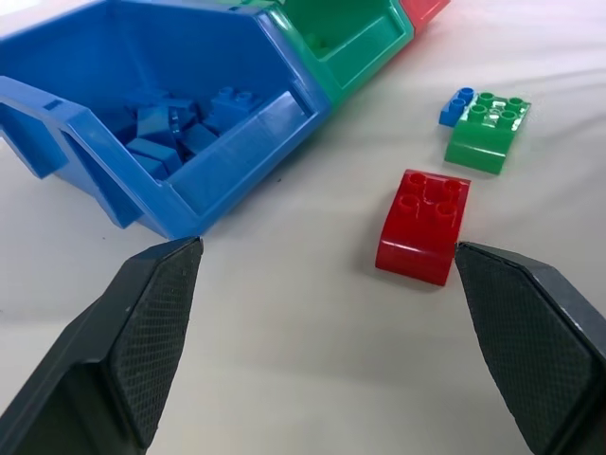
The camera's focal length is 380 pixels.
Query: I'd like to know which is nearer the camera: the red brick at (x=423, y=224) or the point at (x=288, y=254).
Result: The red brick at (x=423, y=224).
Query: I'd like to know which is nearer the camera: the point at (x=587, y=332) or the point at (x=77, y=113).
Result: The point at (x=587, y=332).
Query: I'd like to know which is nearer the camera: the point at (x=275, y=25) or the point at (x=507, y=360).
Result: The point at (x=507, y=360).
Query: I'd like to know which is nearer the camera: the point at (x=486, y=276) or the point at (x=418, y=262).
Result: The point at (x=486, y=276).
